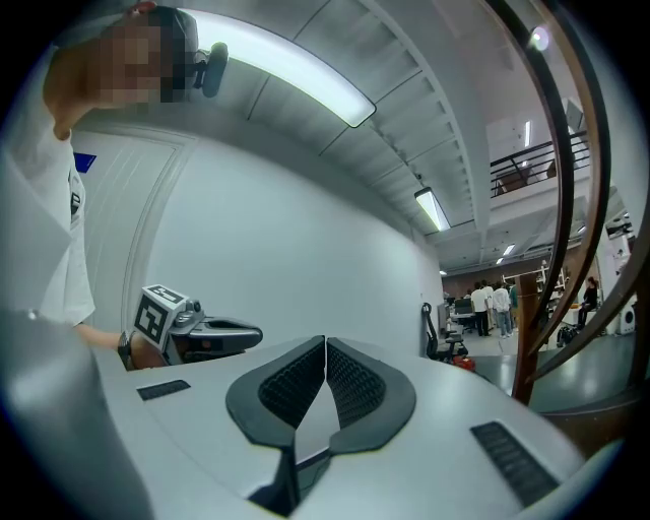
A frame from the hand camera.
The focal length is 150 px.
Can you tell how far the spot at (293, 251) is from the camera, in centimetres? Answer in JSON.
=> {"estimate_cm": 93.3}
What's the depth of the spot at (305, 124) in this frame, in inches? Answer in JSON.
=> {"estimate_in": 39.8}
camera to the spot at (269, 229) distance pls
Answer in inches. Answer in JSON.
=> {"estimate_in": 33.9}
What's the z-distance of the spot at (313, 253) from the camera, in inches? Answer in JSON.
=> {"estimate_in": 40.5}
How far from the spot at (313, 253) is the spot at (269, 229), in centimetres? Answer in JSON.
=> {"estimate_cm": 32.8}
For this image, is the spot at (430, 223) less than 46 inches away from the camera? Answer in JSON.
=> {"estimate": false}
